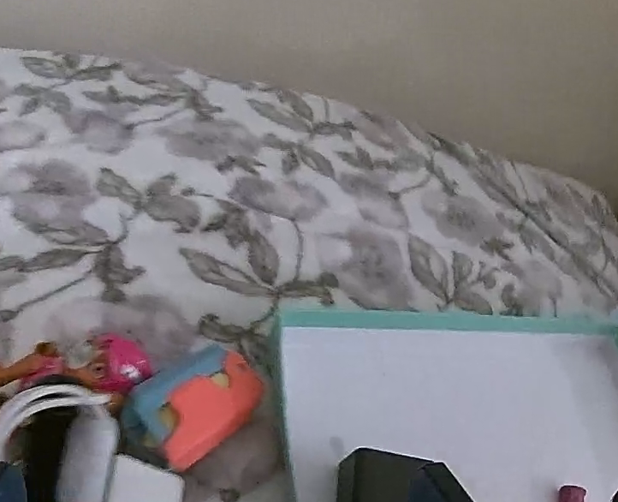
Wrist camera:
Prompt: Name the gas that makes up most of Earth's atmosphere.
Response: Nitrogen

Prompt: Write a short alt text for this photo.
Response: A white box with a teal rim and several small items rest on bedding with a grey floral print.

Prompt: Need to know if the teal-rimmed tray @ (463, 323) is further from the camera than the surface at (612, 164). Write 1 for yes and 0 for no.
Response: 0

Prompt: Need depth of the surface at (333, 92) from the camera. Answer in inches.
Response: Approx. 21 inches

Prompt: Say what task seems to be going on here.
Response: Possibly sorting small items into a box

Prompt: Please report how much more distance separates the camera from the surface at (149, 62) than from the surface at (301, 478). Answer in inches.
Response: Approx. 9 inches

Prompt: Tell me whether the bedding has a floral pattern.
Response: Yes, the bedding is printed with flowers and leaves.

